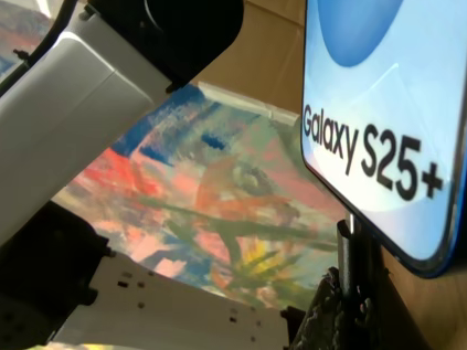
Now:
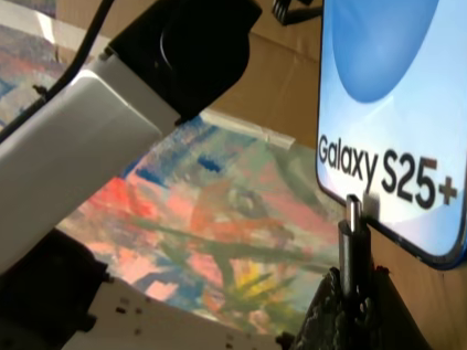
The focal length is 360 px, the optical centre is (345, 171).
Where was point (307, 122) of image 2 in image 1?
hidden
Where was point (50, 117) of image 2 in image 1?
[33, 82]
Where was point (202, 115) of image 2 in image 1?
[203, 90]
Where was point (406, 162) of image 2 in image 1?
moved
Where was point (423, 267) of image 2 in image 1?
hidden
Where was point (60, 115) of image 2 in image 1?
[45, 78]
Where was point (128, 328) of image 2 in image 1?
[131, 301]
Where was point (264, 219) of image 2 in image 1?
[269, 196]
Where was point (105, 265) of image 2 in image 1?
[106, 240]
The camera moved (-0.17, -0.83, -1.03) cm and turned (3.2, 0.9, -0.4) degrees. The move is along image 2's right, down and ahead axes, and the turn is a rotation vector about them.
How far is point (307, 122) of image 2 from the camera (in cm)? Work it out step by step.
Same point in image 1: hidden, so can't triangulate
Depth by eye ~ 83.2 cm
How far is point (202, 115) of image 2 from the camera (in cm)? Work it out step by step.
Same point in image 1: (203, 90)
Lens distortion: small
Corrected for the turn = (203, 90) rotated by (-3.2, -0.9, 0.4) degrees = (199, 109)
Parallax in y = 109 - 115 = -6 px, too small to triangulate
Depth by eye ~ 79.5 cm
